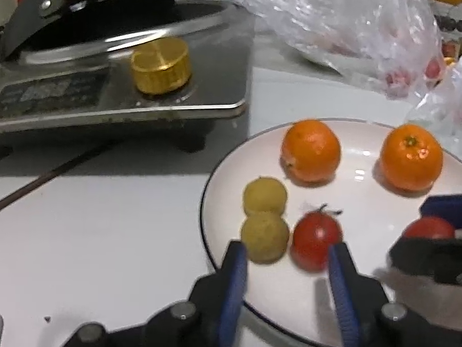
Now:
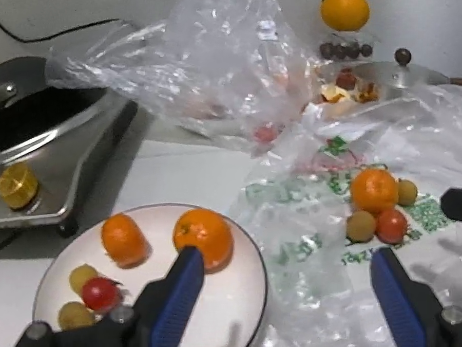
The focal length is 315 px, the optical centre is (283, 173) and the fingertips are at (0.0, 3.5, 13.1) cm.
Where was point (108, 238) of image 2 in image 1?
[301, 145]
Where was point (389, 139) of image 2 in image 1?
out of view
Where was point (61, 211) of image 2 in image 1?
[239, 103]
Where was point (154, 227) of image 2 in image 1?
[345, 142]
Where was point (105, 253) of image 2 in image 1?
[287, 165]
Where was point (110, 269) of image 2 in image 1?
[290, 186]
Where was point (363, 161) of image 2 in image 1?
out of view
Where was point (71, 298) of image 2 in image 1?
[244, 217]
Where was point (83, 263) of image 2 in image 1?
[263, 175]
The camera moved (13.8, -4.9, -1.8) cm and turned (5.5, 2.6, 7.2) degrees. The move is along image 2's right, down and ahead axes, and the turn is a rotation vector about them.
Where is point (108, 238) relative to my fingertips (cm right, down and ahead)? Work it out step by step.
In image 1: (301, 145)
Lens distortion: too large to triangulate
Estimated depth ≈ 21.0 cm
Right of the camera ≈ -13.4 cm
Down from the camera ≈ 5.0 cm
Offset = (right, down, depth) - fingertips = (-13.4, 5.0, 21.0) - (0.0, 3.5, 13.1) = (-13.4, 1.5, 7.9) cm
Between the fingers? no
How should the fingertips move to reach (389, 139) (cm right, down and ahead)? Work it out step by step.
In image 1: out of view, so can't triangulate
Estimated depth ≈ 33.9 cm
Right of the camera ≈ 11.9 cm
Down from the camera ≈ -3.9 cm
Offset = (right, down, depth) - fingertips = (11.9, -3.9, 33.9) - (0.0, 3.5, 13.1) = (11.9, -7.4, 20.8) cm
Between the fingers? no
